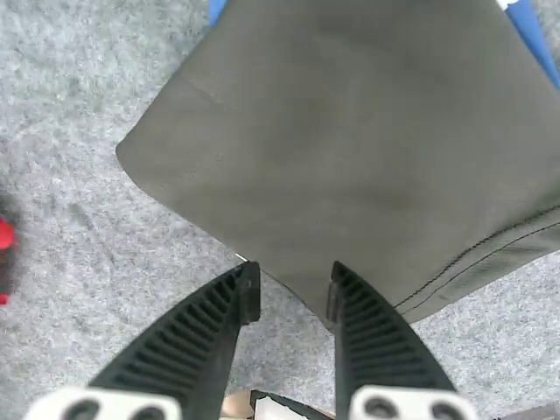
does the camera sit more than 300mm from the dark shirt at pixel (350, 149)
(yes/no) -> No
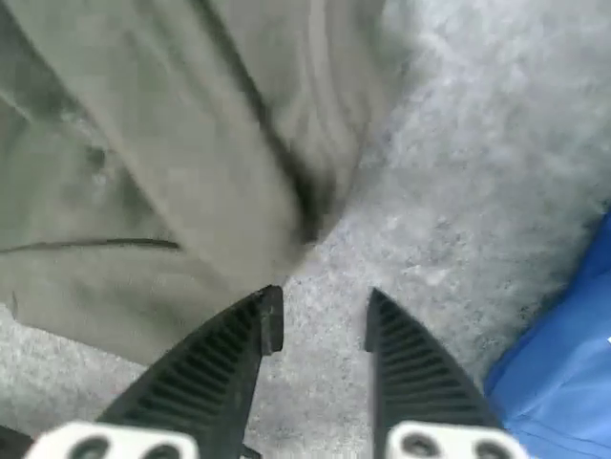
does the camera sit more than 80mm from the blue shirt at pixel (563, 374)
(yes/no) -> Yes
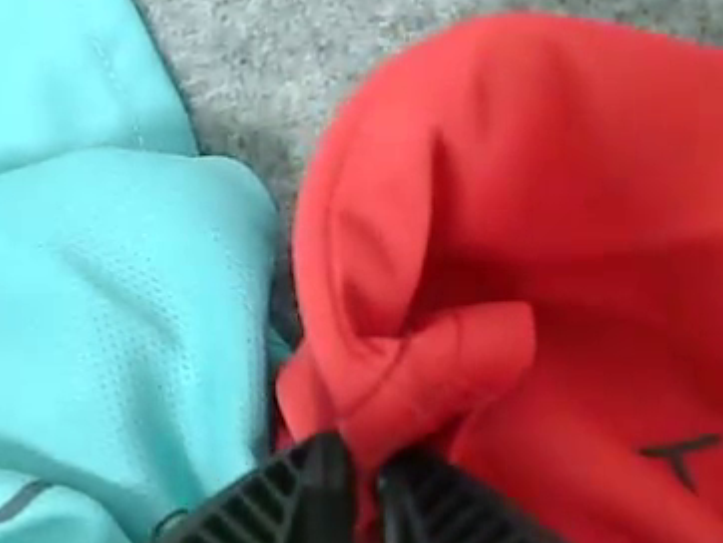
does the camera sit more than 400mm from the spot at pixel (700, 438)
(yes/no) -> No
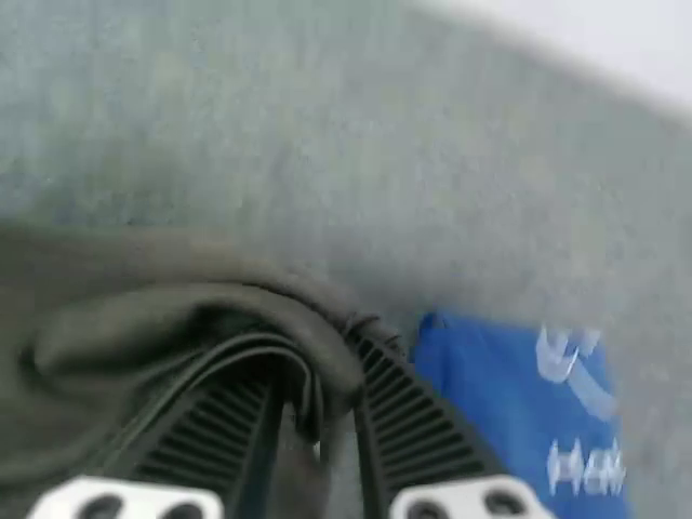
does the camera sit more than 500mm from the blue shirt at pixel (519, 411)
(yes/no) -> No
